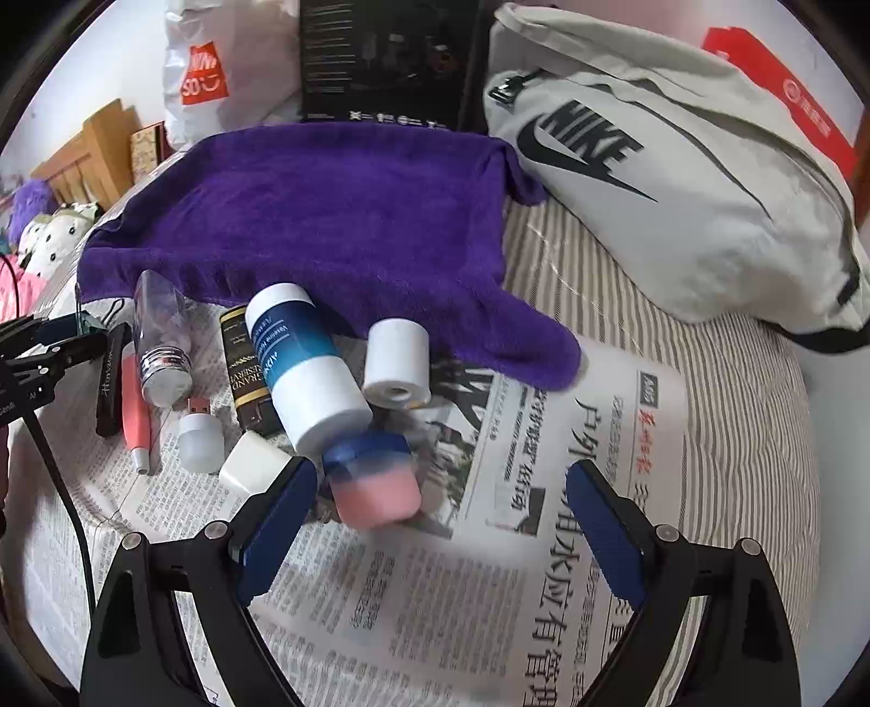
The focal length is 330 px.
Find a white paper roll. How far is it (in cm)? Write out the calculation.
Position in the image: (396, 359)
Opposite edges: (394, 318), (396, 409)
Span in the image = √((396 − 394)² + (409 − 318)²) = 91 px
True span ≈ 4.0 cm
Depth = focal length × true span / span in the image = 330 × 4.0 / 91 = 14.5 cm
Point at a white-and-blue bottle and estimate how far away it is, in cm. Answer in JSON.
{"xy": [304, 359], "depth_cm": 12.2}
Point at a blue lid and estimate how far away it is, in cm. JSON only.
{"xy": [370, 446], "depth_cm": 12.3}
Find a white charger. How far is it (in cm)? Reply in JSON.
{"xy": [254, 463], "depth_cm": 10.7}
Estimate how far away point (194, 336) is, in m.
0.159
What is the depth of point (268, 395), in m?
0.138
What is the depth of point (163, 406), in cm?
13.0
